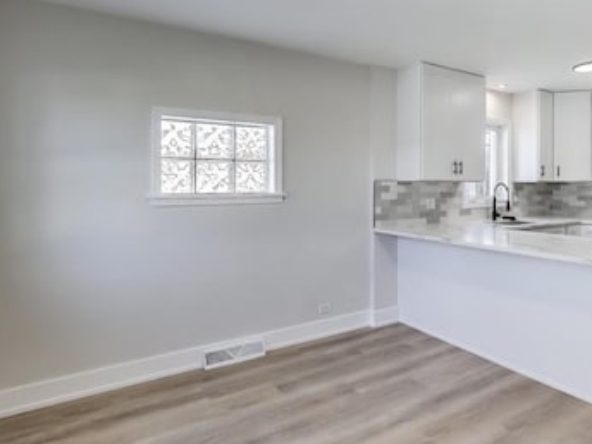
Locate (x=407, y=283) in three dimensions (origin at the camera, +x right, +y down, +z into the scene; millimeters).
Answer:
(1032, 542, 3986)

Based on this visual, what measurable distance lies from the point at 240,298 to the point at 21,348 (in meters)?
1.33

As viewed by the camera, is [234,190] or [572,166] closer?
[234,190]

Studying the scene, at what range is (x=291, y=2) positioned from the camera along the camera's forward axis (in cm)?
249

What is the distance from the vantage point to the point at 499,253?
9.89 ft

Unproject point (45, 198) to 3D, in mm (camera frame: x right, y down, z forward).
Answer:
(-1448, -151, 2679)

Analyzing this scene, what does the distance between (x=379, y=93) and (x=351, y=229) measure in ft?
4.13

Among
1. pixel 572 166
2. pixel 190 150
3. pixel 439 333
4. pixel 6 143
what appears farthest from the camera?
pixel 572 166

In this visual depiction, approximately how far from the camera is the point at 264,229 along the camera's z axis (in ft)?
11.1

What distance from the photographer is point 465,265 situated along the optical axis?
11.1 feet

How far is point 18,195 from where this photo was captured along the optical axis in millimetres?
2614

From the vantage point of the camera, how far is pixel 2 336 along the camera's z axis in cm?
267

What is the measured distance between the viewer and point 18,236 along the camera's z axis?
2.63m

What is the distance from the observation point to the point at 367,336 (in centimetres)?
373

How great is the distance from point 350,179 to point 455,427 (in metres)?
2.05

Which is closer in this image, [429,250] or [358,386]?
[358,386]

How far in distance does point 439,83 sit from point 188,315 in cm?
286

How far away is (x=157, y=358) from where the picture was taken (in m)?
3.08

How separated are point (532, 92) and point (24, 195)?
15.9ft

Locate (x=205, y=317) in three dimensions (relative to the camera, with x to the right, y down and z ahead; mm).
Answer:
(-621, 659, 3232)

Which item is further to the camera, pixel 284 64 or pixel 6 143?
pixel 284 64

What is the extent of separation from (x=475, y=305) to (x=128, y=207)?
2587 millimetres

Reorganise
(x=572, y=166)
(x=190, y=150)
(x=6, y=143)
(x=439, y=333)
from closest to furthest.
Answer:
(x=6, y=143)
(x=190, y=150)
(x=439, y=333)
(x=572, y=166)
